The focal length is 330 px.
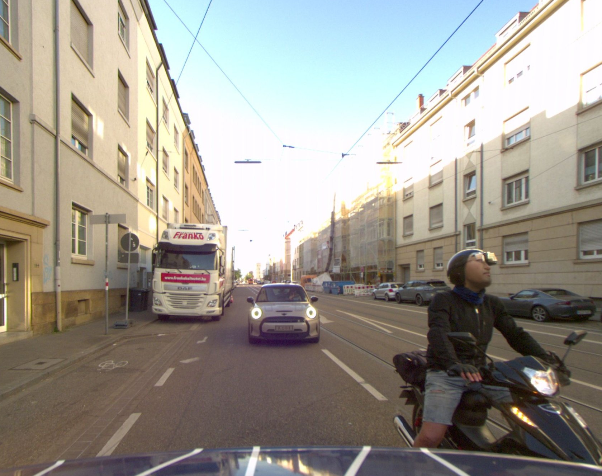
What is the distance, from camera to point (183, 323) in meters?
12.0

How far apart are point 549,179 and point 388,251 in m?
17.4

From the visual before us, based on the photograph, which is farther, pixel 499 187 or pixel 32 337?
pixel 499 187

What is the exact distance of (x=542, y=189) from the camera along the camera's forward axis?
18.3 meters

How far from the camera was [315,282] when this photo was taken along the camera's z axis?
45704mm

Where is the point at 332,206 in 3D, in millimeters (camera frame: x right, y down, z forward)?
(3906, -4011, 46931)

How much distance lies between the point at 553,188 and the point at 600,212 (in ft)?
8.43

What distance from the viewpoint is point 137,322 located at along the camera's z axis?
1126cm

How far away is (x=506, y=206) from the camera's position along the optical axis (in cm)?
2063

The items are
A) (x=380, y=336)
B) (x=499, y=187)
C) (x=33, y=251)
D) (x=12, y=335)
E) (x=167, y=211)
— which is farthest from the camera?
(x=167, y=211)

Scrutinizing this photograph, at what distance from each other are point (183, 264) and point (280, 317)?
554 cm

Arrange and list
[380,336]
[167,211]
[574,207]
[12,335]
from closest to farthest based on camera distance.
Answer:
1. [12,335]
2. [380,336]
3. [574,207]
4. [167,211]

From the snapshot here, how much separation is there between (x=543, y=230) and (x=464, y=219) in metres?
5.95

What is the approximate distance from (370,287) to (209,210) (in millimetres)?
30050

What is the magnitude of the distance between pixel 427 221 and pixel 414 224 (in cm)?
192

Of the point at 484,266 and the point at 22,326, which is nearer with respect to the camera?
the point at 22,326

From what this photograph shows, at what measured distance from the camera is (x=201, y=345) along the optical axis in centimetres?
778

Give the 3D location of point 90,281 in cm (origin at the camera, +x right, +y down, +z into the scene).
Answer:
(-728, 147, 1026)

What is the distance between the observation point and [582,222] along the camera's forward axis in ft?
53.3

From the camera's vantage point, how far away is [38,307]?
24.1 ft

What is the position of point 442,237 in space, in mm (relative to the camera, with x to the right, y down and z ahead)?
(10096, 160, 25878)

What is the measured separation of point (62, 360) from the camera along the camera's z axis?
5.68 metres

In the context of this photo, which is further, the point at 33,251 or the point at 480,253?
the point at 480,253
